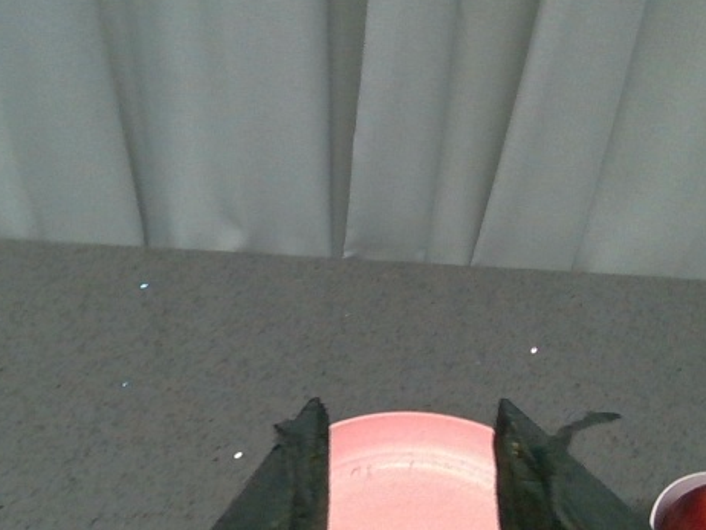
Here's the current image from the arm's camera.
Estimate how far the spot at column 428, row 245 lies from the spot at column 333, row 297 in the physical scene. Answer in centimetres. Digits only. 11.7
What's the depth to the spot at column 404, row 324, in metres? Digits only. 0.520
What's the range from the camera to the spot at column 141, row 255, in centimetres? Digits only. 59.0
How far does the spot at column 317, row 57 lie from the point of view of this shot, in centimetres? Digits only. 50.2
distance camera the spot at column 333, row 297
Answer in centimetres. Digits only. 54.9
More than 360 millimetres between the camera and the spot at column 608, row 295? yes
